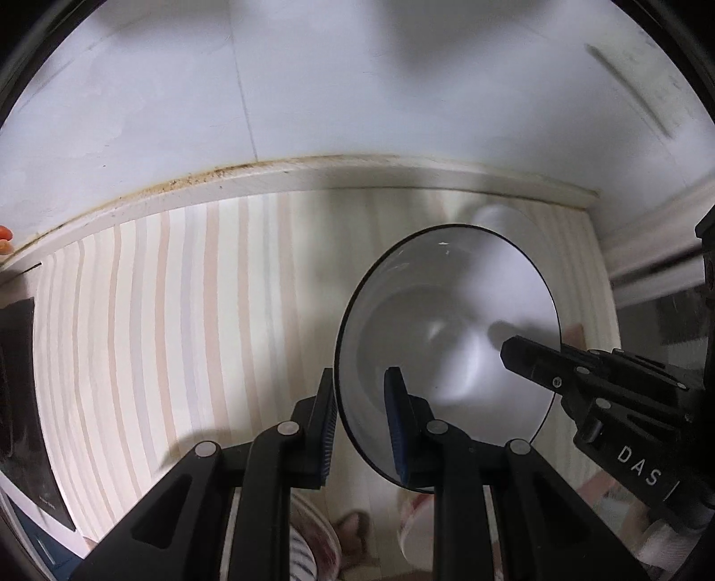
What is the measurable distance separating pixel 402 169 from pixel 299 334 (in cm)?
22.2

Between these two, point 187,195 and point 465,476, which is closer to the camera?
point 465,476

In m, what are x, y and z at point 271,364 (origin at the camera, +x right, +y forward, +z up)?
(-0.087, 0.258, -0.060)

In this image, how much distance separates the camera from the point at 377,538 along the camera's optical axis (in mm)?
229

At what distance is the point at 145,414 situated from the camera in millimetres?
222

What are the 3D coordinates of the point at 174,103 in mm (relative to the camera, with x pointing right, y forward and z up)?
(-172, 158, 186)

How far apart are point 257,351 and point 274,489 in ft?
0.73

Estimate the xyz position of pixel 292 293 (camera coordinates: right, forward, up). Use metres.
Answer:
(-0.069, 0.275, 0.011)

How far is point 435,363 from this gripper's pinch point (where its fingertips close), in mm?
59

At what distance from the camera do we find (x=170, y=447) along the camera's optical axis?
22.1cm

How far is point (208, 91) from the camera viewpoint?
0.528ft

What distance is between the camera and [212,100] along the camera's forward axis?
0.17 m

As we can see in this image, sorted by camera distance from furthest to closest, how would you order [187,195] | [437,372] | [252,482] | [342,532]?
[187,195]
[342,532]
[437,372]
[252,482]

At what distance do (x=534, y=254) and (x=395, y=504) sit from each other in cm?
35.1

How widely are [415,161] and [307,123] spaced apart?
13.6 cm

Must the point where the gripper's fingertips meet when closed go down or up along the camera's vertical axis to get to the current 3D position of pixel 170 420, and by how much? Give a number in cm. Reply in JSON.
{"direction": "down", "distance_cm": 9.4}

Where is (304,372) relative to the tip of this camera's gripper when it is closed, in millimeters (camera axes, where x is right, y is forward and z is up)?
(-54, 130, -33)

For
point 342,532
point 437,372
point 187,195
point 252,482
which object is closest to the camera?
point 252,482

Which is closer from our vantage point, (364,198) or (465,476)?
(465,476)

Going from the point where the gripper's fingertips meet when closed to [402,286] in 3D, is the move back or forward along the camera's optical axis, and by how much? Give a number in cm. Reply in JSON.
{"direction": "forward", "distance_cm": 2.9}

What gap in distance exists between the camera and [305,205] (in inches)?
11.67

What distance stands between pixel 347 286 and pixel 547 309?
19.5cm

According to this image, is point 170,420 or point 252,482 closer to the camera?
point 252,482

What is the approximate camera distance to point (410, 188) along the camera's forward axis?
322 mm

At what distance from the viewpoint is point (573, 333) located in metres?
0.32

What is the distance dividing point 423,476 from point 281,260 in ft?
0.84

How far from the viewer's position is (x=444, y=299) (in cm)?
16.0
